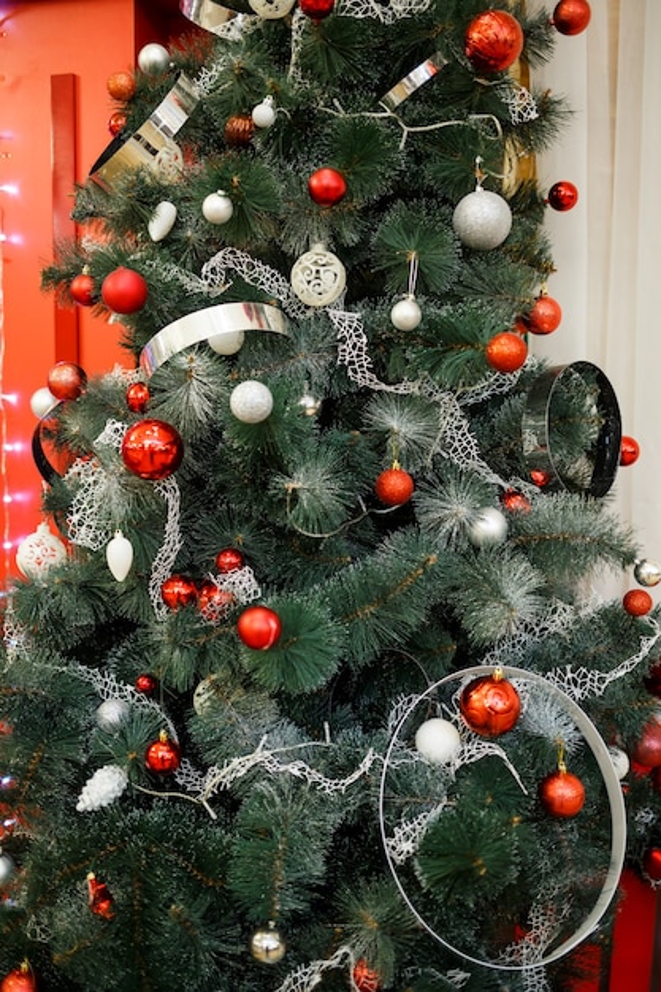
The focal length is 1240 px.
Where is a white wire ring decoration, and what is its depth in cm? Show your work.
Pixel: (611, 796)
Opposite edges: (490, 669), (560, 957)
Size in the image = sqrt((560 - 490)**2 + (957 - 669)**2) = 296 px
Actual size ~ 38.7 cm
Depth = focal length * actual size / size in the image = 1240 * 38.7 / 296 = 162.1 cm
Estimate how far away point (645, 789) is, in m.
2.182
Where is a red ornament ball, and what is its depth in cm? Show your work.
Pixel: (493, 41)
Opposite edges: (481, 72), (506, 11)
Size in the image = sqrt((506 - 481)**2 + (72 - 11)**2) = 66 px
Actual size ~ 8.9 cm
Depth = focal length * actual size / size in the image = 1240 * 8.9 / 66 = 167.2 cm
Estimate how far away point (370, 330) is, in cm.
183.0
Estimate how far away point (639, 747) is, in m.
2.018
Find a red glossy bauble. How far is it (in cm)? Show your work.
Pixel: (490, 705)
Opposite edges: (482, 675), (498, 736)
Size in the image = sqrt((498 - 482)**2 + (736 - 675)**2) = 63 px
Actual size ~ 7.8 cm
Depth = focal length * actual size / size in the image = 1240 * 7.8 / 63 = 153.5 cm
